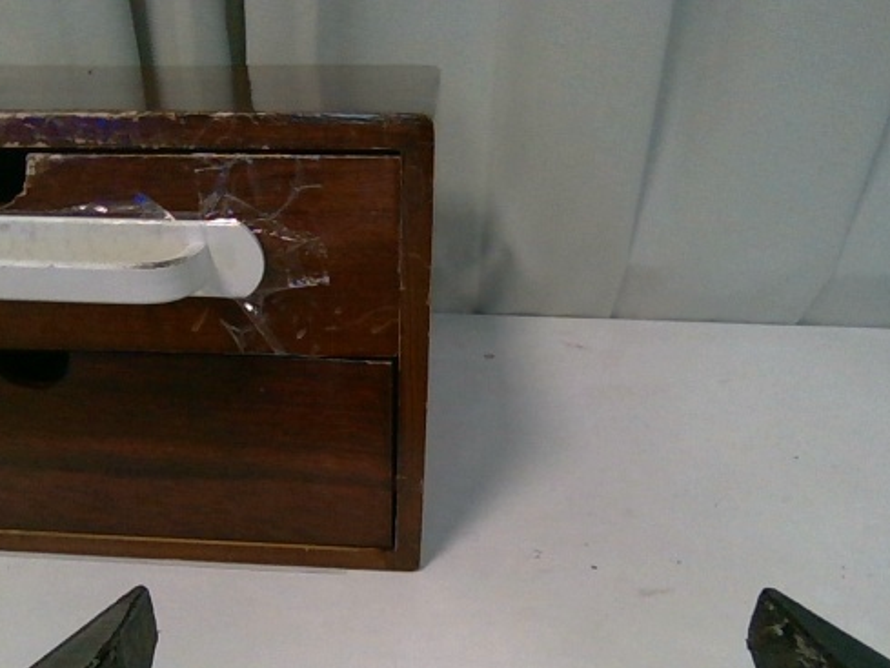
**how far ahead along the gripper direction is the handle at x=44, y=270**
Around 6.8 in.

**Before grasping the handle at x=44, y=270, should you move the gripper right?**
No.

